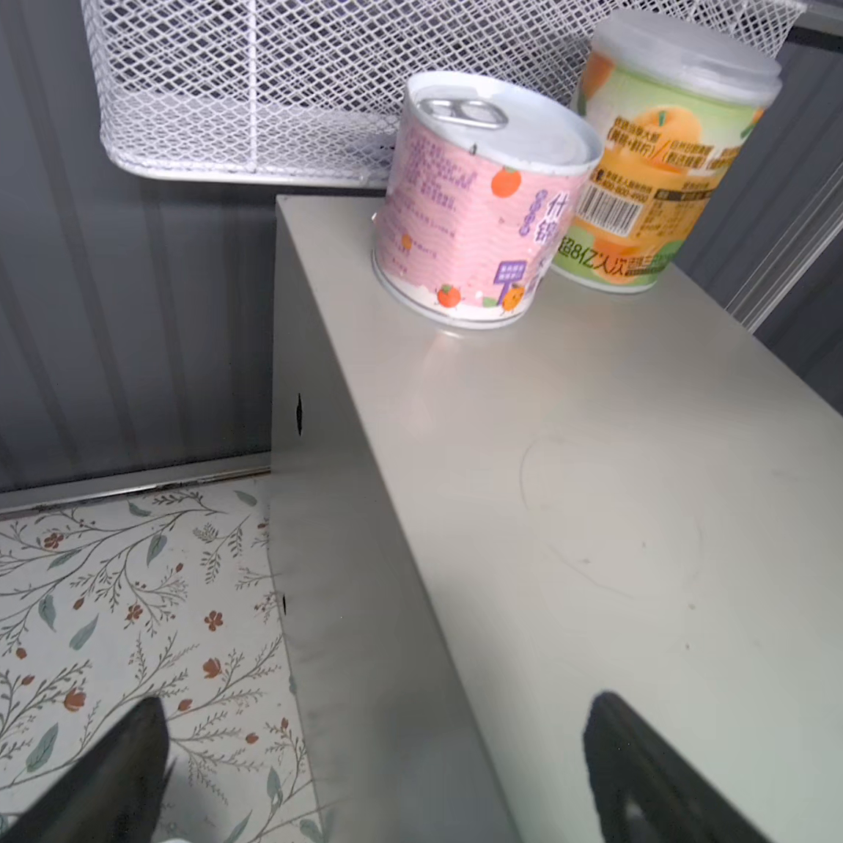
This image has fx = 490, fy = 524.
Input: How wide should I open the fingers to get around the pink can at (495, 151) (inches)? Digits only.
Output: 2.7
